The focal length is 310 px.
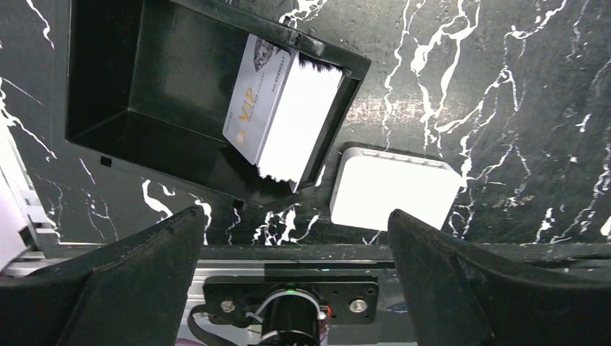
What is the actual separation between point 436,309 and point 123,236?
0.326m

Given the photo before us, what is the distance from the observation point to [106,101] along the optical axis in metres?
0.228

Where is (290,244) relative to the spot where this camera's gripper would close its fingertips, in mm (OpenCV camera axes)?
(-7, 55, 180)

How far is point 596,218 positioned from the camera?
0.311 meters

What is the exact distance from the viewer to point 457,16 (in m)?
0.232

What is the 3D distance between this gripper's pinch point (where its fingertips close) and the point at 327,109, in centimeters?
8.9

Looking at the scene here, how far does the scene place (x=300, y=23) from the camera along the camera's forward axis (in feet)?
0.770

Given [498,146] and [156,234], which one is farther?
[498,146]

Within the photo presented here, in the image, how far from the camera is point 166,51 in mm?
243

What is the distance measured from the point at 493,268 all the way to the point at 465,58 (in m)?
0.223

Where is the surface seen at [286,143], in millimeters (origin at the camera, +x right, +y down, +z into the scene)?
(-9, -23, 220)

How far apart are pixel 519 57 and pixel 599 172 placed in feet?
0.482

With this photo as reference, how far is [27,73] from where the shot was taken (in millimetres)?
253

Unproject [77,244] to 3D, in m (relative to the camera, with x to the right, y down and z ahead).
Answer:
(-0.242, 0.074, 0.334)

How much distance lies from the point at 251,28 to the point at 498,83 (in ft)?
0.679

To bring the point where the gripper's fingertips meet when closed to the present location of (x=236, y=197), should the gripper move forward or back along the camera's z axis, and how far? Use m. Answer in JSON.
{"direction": "forward", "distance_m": 0.064}

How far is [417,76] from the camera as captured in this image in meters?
0.251

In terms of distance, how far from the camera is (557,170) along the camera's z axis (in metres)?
0.288

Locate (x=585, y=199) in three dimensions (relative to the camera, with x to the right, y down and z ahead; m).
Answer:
(0.280, 0.023, 0.301)

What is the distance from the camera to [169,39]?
24.0 centimetres

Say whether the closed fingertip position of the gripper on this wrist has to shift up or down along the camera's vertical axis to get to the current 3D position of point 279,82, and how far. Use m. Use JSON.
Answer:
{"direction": "up", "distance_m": 0.079}

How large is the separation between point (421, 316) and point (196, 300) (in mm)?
319

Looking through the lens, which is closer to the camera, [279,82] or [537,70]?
[279,82]

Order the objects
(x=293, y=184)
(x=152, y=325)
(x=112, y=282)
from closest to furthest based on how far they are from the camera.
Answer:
(x=112, y=282) < (x=152, y=325) < (x=293, y=184)

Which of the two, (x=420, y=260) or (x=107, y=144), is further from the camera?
(x=107, y=144)

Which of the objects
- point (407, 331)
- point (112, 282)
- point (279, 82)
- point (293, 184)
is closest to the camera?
point (112, 282)

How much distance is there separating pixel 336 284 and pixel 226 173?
19.7 centimetres
